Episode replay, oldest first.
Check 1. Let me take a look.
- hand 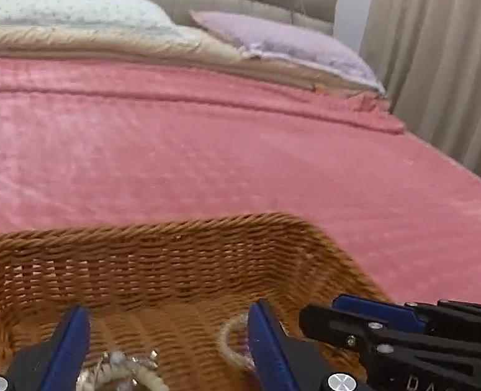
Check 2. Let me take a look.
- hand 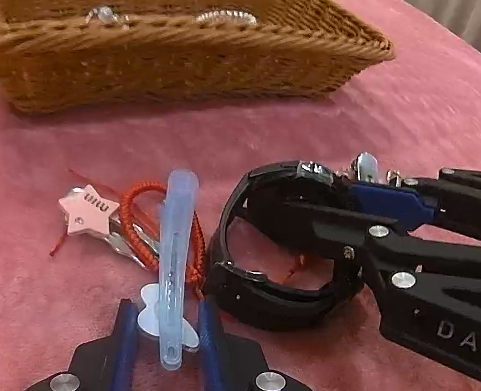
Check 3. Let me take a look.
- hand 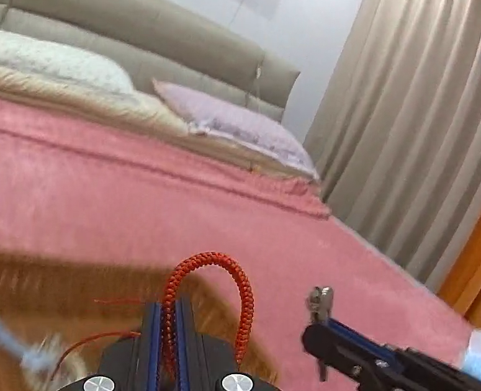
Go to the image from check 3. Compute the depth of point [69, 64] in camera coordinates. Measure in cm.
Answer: Approximately 110.3 cm.
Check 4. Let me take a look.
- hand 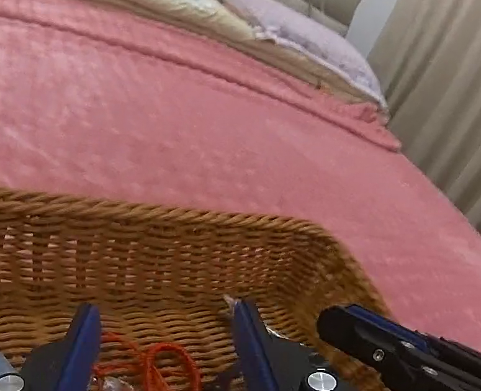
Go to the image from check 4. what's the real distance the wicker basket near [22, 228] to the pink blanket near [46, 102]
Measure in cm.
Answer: ~27.6 cm
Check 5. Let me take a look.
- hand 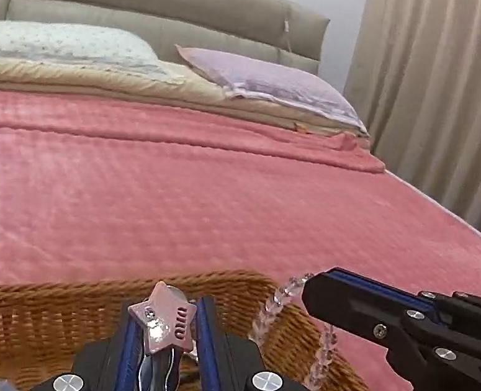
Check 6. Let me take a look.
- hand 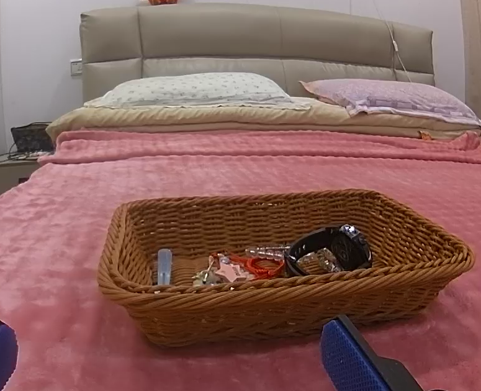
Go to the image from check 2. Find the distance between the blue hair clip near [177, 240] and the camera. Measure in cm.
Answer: Looks like 13.6 cm.
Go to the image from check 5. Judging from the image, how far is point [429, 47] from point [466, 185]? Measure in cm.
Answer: Straight line: 78.4 cm.
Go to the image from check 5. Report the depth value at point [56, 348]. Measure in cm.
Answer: 25.6 cm from the camera.
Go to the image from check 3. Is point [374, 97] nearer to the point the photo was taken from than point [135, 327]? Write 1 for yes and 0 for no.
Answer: 0
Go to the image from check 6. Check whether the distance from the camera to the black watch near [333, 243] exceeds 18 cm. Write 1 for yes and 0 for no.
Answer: 1
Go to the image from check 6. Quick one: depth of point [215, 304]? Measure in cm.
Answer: The depth is 21.2 cm.
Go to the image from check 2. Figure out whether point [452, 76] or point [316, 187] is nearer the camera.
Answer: Going with point [316, 187].
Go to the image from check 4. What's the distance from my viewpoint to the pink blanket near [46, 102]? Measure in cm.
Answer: Close to 38.4 cm.
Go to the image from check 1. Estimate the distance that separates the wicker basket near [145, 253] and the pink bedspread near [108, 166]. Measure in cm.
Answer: Straight line: 25.7 cm.
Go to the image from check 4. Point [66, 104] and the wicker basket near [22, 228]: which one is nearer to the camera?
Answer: The wicker basket near [22, 228] is in front.
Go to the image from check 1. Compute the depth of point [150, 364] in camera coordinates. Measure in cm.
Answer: Roughly 21.7 cm.
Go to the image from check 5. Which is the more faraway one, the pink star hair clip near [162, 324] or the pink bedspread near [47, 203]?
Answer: The pink bedspread.
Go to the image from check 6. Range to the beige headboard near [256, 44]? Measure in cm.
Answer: The beige headboard near [256, 44] sits about 174.0 cm away.
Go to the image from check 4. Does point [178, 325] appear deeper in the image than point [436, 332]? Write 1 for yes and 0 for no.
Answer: 0
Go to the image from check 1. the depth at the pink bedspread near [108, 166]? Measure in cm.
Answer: 48.8 cm, roughly.
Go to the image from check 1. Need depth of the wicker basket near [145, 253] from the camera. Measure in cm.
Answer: 27.0 cm from the camera.
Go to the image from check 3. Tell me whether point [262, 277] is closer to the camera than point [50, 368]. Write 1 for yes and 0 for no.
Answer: 0
